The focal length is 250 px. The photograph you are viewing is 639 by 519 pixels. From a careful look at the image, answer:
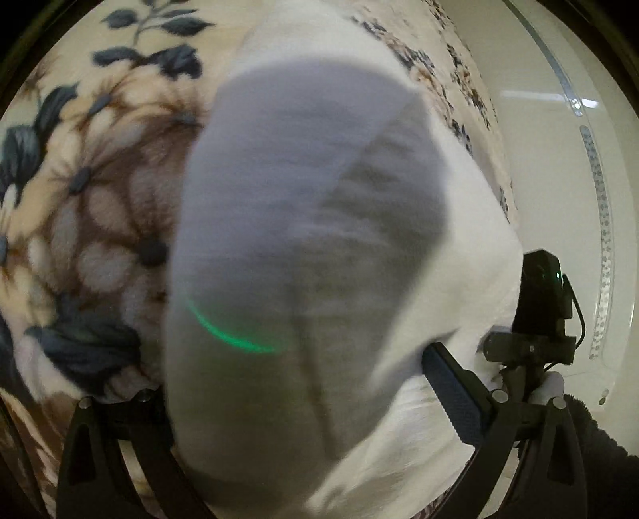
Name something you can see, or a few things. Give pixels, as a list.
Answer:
- white pants [303,248]
- floral blanket [100,168]

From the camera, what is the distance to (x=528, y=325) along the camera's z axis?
17.9cm

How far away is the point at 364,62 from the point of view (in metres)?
0.095
